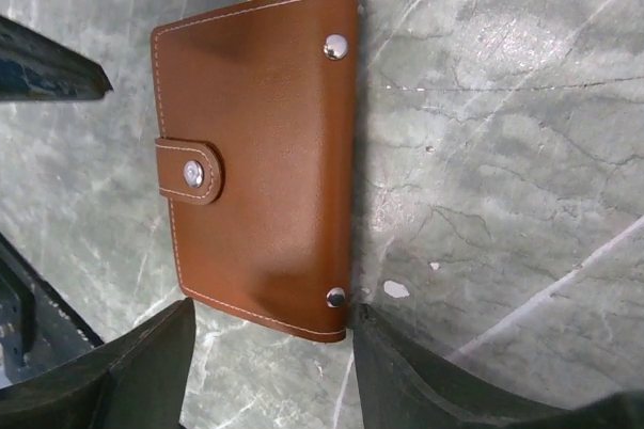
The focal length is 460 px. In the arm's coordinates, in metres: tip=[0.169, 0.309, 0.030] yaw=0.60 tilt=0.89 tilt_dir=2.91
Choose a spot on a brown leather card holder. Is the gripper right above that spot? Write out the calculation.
Brown leather card holder: at (254, 61)
Spot straight below the gripper: (288, 305)
Gap right in the picture ≈ -0.011 m
Gap up in the picture ≈ 0.078 m
Picture right, in the arm's axes = (cos(yaw), sin(yaw)) = (cos(0.60), sin(0.60)) = (0.825, 0.565)
Picture up, in the arm's axes = (-sin(yaw), cos(yaw)) = (-0.565, 0.825)
Move = gap right × picture right + gap up × picture up = -0.011 × (0.825, 0.565) + 0.078 × (-0.565, 0.825) = (-0.053, 0.058) m
Goal = tip + move = (0.169, 0.309) + (-0.053, 0.058) = (0.116, 0.367) m
Distance to move = √((-0.053)² + 0.058²) = 0.079 m
Lined up (within 0.02 m)? 0.079 ≥ 0.02, so no
